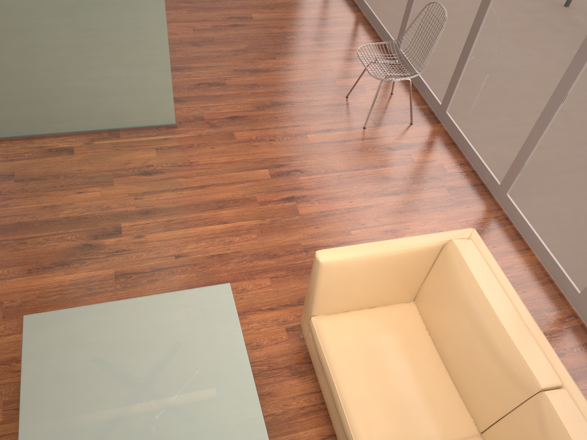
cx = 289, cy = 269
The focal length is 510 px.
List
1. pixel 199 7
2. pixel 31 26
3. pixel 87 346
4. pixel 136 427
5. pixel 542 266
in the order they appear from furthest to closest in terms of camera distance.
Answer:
1. pixel 199 7
2. pixel 542 266
3. pixel 31 26
4. pixel 87 346
5. pixel 136 427

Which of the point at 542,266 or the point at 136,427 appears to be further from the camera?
the point at 542,266

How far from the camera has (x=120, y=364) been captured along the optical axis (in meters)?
2.16

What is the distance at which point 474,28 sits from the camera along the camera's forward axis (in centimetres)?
384

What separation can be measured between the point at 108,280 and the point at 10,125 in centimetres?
155

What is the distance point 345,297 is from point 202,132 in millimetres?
2162

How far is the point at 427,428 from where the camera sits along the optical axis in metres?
2.29

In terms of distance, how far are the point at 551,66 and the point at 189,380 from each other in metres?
2.92

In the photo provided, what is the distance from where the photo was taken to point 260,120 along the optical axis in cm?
422

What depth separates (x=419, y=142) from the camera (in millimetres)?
4257

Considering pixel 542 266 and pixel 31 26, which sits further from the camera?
pixel 542 266

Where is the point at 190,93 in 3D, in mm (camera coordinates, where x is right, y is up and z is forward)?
(-856, 1513, 4345)

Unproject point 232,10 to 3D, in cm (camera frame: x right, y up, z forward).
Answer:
(-60, 272, 531)

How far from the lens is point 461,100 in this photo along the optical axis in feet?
13.5

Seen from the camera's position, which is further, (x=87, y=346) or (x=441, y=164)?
(x=441, y=164)

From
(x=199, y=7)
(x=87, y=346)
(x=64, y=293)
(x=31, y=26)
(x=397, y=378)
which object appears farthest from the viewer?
(x=199, y=7)

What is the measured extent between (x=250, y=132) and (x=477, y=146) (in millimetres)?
1818

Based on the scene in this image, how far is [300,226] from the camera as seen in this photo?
139 inches

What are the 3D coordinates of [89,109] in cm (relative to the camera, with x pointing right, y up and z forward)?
(-148, 118, 373)

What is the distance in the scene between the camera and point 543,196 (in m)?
3.43

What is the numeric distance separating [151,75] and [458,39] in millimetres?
2427

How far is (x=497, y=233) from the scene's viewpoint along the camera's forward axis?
3686mm

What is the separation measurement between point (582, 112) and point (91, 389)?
3089mm
